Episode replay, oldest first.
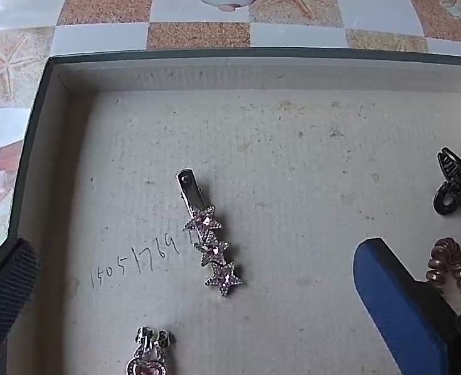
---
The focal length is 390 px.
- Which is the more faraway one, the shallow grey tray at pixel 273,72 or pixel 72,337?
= shallow grey tray at pixel 273,72
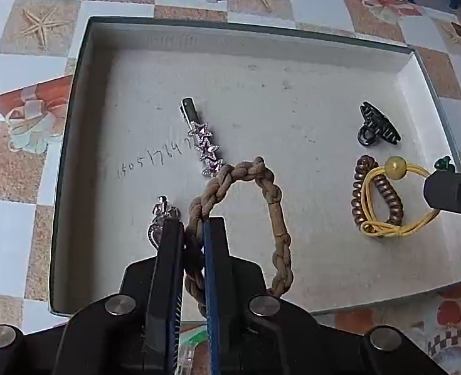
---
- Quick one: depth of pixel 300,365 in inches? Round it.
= 3
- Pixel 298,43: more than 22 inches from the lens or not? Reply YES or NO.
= NO
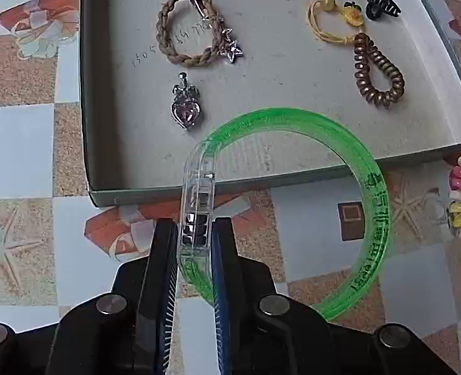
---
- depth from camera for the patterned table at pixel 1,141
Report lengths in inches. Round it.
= 8
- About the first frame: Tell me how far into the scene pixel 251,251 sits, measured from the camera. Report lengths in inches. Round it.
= 7
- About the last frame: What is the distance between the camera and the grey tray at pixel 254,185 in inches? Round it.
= 8
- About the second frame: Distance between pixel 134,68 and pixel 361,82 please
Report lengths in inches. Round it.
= 8
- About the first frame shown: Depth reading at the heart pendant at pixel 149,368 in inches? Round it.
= 6
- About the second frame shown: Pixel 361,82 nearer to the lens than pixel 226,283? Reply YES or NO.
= NO
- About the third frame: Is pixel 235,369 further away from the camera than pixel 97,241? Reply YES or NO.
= NO
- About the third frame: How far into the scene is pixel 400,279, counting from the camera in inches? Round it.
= 10
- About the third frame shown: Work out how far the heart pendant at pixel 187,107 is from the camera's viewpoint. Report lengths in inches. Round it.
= 9
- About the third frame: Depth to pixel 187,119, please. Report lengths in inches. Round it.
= 9
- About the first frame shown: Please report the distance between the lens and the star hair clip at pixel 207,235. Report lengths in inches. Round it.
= 7
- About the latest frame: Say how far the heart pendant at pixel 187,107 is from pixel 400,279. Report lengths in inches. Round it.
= 7
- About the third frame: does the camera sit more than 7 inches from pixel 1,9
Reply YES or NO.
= YES
